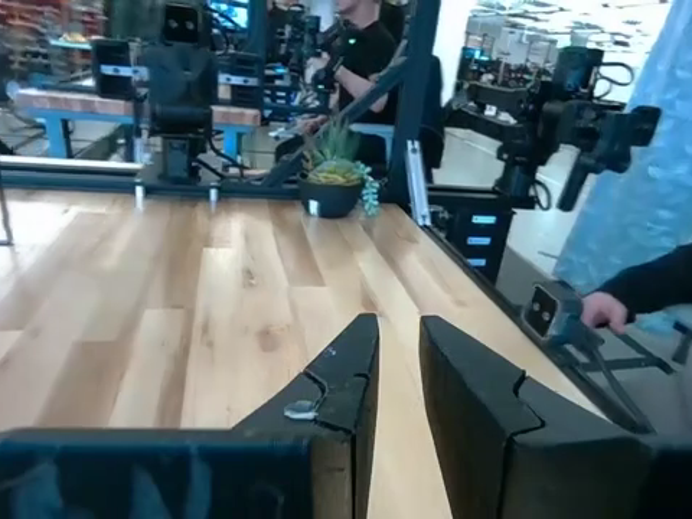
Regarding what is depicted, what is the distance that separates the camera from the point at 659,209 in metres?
1.952

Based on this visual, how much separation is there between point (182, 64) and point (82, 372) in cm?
35.9

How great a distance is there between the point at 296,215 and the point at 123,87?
277 mm

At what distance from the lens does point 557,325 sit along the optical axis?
420mm

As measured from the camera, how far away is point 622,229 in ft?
6.905

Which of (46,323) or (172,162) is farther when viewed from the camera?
(172,162)

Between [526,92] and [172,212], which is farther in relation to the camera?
[526,92]

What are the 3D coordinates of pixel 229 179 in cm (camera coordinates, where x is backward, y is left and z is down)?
(-76.8, 18.8, -13.0)

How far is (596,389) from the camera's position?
0.374m

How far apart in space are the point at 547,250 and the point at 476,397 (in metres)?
2.696

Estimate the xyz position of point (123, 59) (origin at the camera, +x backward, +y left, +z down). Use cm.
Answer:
(-54.8, 25.8, -23.1)

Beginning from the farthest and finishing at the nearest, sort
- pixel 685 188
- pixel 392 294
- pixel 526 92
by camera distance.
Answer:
pixel 685 188, pixel 526 92, pixel 392 294

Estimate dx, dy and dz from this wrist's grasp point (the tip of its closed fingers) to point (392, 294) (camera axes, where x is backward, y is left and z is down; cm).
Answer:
(-38.8, -3.6, 1.8)

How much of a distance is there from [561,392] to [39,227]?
602 millimetres

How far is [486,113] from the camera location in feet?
3.056

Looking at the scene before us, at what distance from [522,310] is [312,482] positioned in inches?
18.78

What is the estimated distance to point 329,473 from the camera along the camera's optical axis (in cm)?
3.8

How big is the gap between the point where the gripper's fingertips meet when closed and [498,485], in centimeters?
4.8

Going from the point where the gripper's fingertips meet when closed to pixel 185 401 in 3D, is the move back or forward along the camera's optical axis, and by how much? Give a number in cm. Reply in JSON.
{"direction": "forward", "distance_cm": 21.6}

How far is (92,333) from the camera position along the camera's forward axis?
0.389 m

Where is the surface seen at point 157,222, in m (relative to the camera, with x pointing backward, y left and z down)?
(-0.629, 0.250, -0.049)

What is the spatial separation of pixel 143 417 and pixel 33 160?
0.643 m

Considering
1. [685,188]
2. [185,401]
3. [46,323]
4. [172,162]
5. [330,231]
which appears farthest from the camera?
[685,188]

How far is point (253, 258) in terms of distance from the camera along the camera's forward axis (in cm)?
55.2

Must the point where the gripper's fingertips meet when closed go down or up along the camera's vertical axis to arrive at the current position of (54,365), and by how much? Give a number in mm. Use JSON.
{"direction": "down", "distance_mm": 58}

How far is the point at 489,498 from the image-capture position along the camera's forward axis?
0.066m

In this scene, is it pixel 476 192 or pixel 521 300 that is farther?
pixel 476 192
